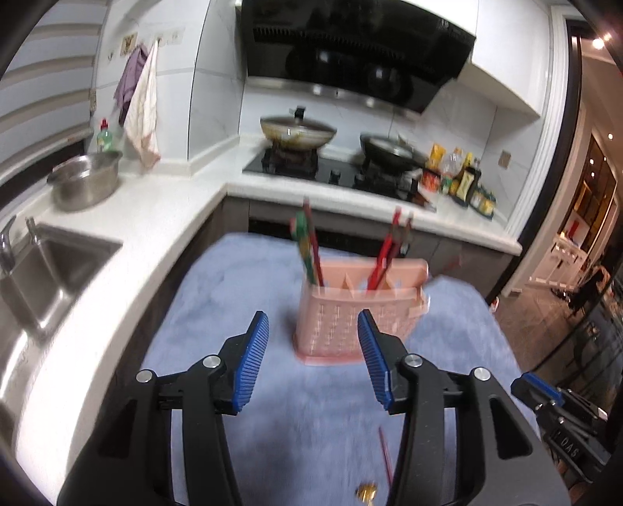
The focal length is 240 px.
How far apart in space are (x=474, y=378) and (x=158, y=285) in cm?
45.3

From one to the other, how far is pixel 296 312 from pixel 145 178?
67.9 cm

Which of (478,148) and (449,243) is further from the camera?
(478,148)

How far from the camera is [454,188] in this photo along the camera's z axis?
108.1 centimetres

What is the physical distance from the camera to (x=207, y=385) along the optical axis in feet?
0.206

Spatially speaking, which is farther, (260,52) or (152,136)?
(260,52)

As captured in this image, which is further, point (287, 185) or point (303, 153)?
point (303, 153)

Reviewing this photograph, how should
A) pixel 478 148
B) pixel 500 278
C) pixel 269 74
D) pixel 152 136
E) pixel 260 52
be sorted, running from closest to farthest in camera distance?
1. pixel 152 136
2. pixel 260 52
3. pixel 269 74
4. pixel 500 278
5. pixel 478 148

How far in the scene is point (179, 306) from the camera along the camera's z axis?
0.370 metres

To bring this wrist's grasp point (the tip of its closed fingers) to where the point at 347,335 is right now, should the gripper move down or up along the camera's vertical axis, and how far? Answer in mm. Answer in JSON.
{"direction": "down", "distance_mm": 75}

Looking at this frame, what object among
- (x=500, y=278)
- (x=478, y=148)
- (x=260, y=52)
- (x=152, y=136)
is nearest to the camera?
(x=152, y=136)

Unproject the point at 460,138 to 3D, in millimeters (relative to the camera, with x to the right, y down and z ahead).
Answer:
(881, -679, 1103)

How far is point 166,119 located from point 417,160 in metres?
0.931

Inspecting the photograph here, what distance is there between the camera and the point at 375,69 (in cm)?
80.5

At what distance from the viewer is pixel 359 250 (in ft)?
2.844

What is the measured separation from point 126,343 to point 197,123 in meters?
0.689

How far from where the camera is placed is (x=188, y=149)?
63.8 centimetres

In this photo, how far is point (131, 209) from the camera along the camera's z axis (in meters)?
0.475

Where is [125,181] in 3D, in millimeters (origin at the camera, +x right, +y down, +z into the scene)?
(-624, -237, 597)

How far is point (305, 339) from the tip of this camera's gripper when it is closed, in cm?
19.8

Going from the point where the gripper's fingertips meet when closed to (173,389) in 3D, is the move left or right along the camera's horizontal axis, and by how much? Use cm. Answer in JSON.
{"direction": "left", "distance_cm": 4.8}

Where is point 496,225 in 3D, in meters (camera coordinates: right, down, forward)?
(0.986, -0.145, 0.991)

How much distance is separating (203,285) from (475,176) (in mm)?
1220

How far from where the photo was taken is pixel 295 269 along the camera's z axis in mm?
505

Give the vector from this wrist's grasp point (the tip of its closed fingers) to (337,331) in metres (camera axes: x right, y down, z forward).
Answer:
(0.034, 0.067, 0.166)

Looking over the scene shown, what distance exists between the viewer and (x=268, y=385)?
0.942 ft

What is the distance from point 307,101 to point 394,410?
4.184 ft
